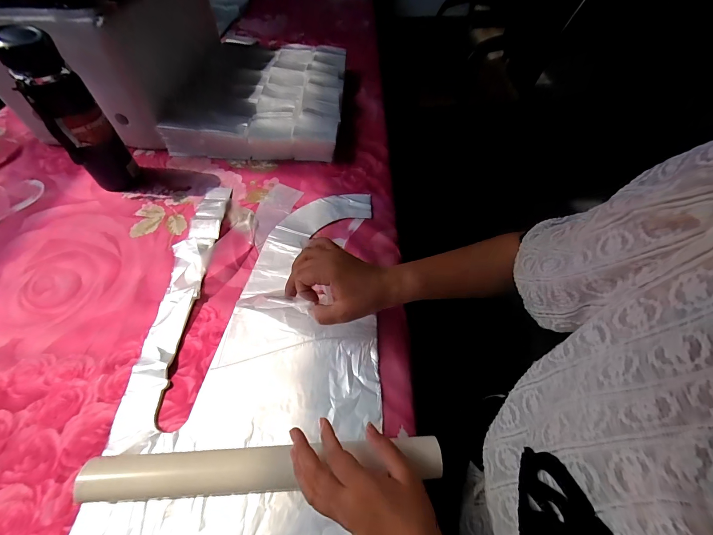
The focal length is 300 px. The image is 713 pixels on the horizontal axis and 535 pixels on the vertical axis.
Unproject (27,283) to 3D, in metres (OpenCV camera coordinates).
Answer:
(-0.485, 0.023, 0.446)

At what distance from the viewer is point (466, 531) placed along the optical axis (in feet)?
1.091

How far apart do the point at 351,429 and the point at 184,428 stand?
7.65 inches

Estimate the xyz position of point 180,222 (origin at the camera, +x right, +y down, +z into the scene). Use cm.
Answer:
(-30.9, -7.9, 53.2)

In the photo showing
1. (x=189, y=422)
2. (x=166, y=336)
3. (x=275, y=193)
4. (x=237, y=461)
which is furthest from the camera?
(x=275, y=193)

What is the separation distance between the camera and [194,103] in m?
0.612

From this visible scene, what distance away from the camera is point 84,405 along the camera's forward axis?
361 millimetres

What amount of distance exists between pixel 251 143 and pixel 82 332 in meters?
0.415

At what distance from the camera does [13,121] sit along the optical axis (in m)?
0.641

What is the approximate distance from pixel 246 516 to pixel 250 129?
60.4cm

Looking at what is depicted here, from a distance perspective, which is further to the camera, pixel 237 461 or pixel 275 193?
pixel 275 193

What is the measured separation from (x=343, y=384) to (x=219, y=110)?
59.2cm

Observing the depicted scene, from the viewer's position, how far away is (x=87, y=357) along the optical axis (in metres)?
0.393

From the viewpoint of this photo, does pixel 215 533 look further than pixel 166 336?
No

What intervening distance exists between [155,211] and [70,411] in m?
0.330

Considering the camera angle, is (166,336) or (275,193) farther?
(275,193)

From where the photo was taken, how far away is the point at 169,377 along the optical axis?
1.258 ft

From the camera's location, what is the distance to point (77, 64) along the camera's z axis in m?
0.494

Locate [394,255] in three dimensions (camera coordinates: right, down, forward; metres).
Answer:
(0.064, -0.021, 0.511)

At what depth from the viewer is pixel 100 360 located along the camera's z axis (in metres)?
0.392

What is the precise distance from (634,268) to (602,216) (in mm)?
47

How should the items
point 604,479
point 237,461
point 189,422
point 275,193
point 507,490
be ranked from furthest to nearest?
point 275,193 → point 189,422 → point 237,461 → point 507,490 → point 604,479

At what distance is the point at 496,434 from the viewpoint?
0.303m
